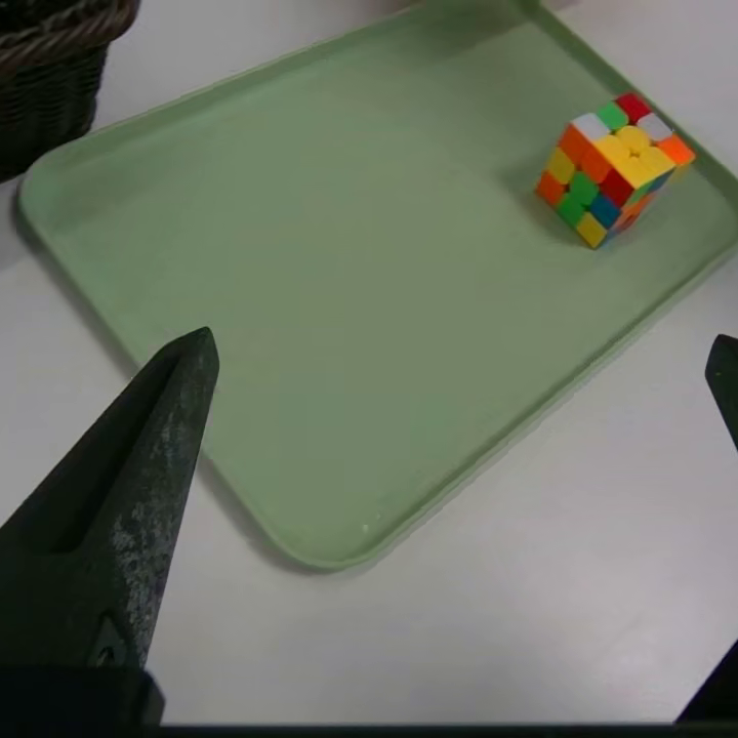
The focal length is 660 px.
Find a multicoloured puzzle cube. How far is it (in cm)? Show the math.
Position in the image: (621, 155)
Edges: (560, 216), (657, 116)
Size in pixels = √((657 - 560)² + (216 - 116)²) = 139 px
Real size ≈ 7.7 cm
Distance from the camera = focal length · real size / size in pixels = 660 · 7.7 / 139 = 36.6 cm
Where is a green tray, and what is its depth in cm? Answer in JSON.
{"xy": [308, 213], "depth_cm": 37.2}
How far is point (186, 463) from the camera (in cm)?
10.6
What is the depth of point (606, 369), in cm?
36.7
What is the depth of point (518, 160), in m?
0.422
